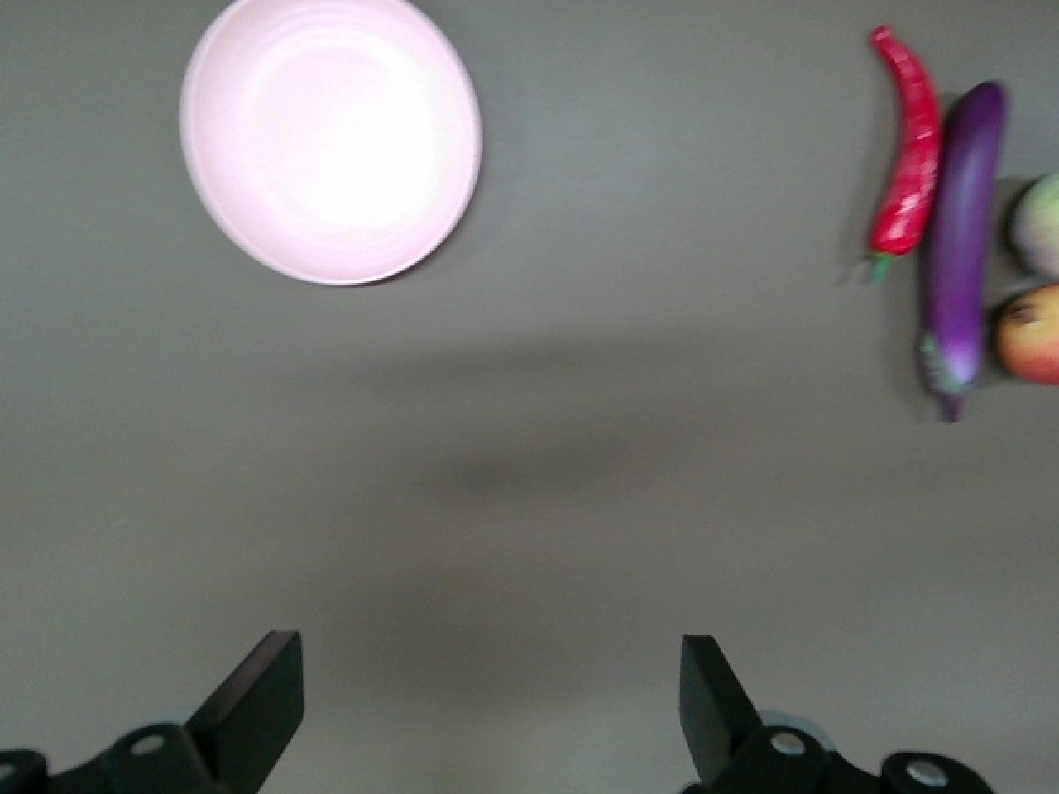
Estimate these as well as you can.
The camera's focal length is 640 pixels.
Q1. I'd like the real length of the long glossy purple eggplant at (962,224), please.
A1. 9.6 in

